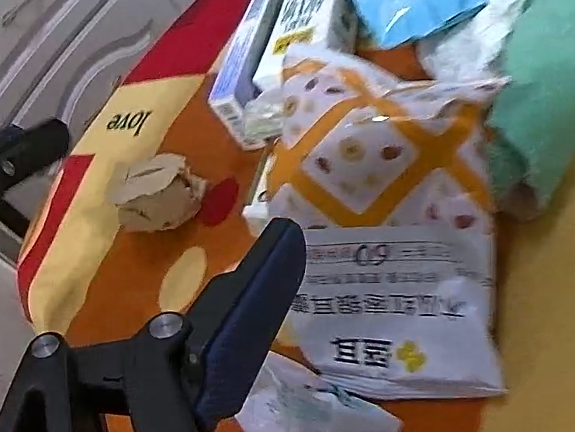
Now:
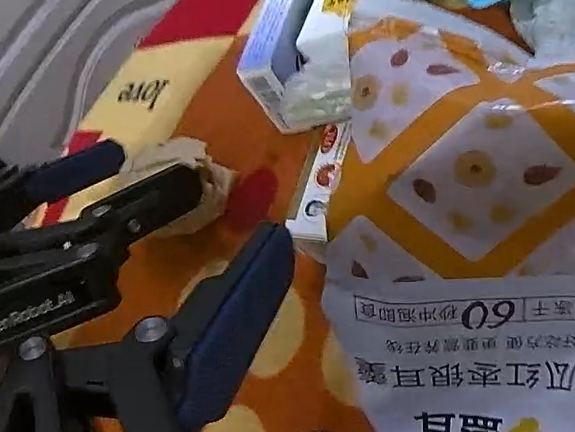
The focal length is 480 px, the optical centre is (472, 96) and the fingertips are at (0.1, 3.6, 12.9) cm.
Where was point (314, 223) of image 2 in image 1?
[263, 206]
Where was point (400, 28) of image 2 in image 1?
[314, 65]
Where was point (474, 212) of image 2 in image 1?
[355, 180]
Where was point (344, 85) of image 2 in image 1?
[285, 107]
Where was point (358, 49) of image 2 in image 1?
[287, 79]
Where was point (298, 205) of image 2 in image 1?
[252, 197]
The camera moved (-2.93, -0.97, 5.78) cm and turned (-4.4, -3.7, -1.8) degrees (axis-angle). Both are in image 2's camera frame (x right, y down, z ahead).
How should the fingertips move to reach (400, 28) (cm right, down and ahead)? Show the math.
Match in image 1: (314, 65)
Lens distortion: too large to triangulate
Depth by eye ≈ 11.3 cm
Right of the camera = (x − centre x) × depth / focal length = (400 − 472) × 11.3 / 480 = -1.7 cm
Down from the camera = (y − centre y) × depth / focal length = (28 − 96) × 11.3 / 480 = -1.6 cm
From the fingertips = (right, down, depth) − fingertips = (-1.7, -1.6, 11.3) − (0.1, 3.6, 12.9) = (-1.8, -5.2, -1.6) cm
Between the fingers? no
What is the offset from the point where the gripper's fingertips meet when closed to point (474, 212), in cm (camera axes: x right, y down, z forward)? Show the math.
Match in image 1: (355, 180)
Lens distortion: small
Without the rotation = (355, 180) rotated by (4.4, 3.7, 1.8) degrees = (386, 138)
Parallax in x = 386 − 474 = -88 px
Pixels from centre = 386 − 472 = -86 px
Depth = (focal length × move right − pixels from centre × move ahead) / parallax = (480 × (-2.93) − (-86) × 5.78) / (-88) = (-1406.4 − (-497.08)) / (-88) = -909.32 / (-88) = 10.3 cm
Right of the camera = (x − centre x) × depth / focal length = (474 − 472) × 10.3 / 480 = 0.0 cm
Down from the camera = (y − centre y) × depth / focal length = (212 − 96) × 10.3 / 480 = 2.5 cm
From the fingertips = (right, down, depth) − fingertips = (0.0, 2.5, 10.3) − (0.1, 3.6, 12.9) = (-0.1, -1.1, -2.6) cm
Between the fingers? maybe
